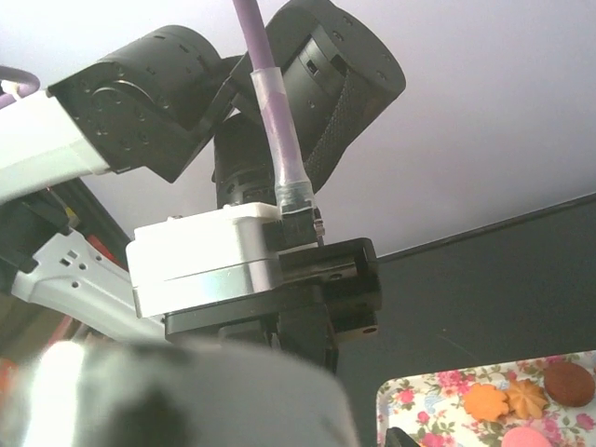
Depth of the surface at column 111, row 130 from the viewer?
roughly 23.8 cm

Could you work out the distance between the surface at column 533, row 39 and the surface at column 475, row 60?
roughly 7.8 cm

Depth of the surface at column 432, row 78 from the viewer?
roughly 56.0 cm

I need to know which is nearer the camera, the surface at column 137, row 286 or the surface at column 388, row 25.
the surface at column 137, row 286

Report the depth value at the surface at column 399, row 397.
roughly 46.2 cm

Depth to the surface at column 475, row 60, please.
roughly 54.2 cm

